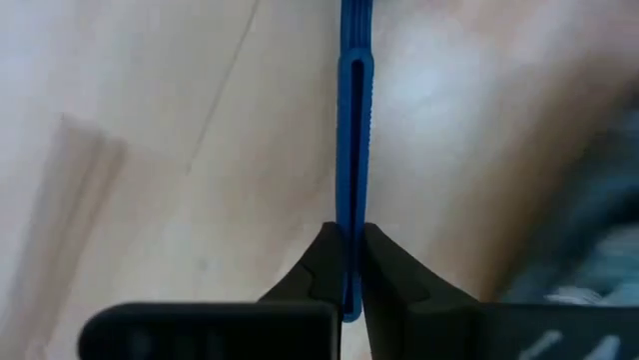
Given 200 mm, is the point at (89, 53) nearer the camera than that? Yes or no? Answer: Yes.
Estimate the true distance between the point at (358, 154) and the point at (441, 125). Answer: Roughly 37 mm.
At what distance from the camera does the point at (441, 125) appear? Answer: Roughly 114 mm.
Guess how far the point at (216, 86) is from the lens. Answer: Roughly 108 mm.
